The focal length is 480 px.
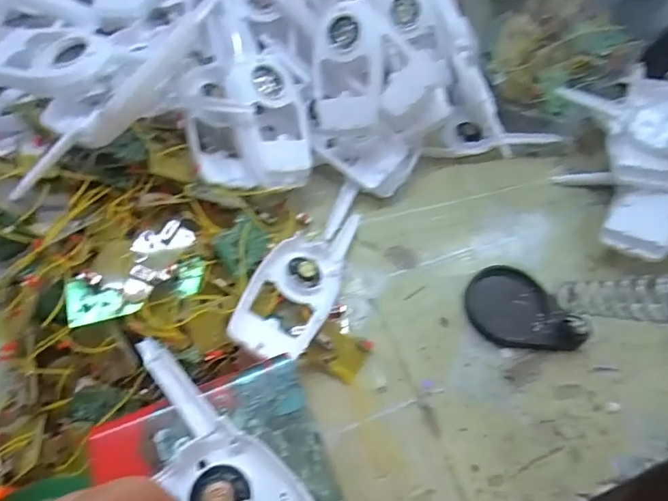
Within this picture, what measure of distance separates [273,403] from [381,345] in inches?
5.36

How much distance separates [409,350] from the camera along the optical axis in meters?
0.370

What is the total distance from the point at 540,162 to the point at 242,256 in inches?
12.27

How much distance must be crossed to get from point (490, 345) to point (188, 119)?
0.976 ft

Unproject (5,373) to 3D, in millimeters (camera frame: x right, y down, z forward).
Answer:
(-218, 81, 324)

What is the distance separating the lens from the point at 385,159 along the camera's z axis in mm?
427

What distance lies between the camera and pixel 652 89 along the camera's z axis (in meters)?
0.416

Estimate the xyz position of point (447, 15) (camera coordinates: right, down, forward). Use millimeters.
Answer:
(108, -223, 451)

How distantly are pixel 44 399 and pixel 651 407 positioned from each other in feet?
1.406

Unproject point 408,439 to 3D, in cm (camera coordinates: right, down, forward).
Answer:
(5.2, 13.1, 33.3)

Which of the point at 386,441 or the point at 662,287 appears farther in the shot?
the point at 386,441

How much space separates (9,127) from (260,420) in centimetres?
31.0

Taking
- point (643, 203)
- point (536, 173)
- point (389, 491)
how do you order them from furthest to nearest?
point (536, 173) → point (643, 203) → point (389, 491)

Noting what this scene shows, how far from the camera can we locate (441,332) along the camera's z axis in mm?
378

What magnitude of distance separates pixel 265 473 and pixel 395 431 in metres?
0.133

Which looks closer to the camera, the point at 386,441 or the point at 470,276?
the point at 386,441

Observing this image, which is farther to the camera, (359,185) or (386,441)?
(359,185)

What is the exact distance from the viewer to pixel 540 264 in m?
0.405

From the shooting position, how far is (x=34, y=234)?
0.339m

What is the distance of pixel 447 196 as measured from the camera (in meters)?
0.451

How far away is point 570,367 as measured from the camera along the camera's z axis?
1.198 ft

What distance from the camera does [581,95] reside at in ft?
1.393

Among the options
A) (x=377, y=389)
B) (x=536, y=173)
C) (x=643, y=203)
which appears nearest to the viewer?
(x=377, y=389)
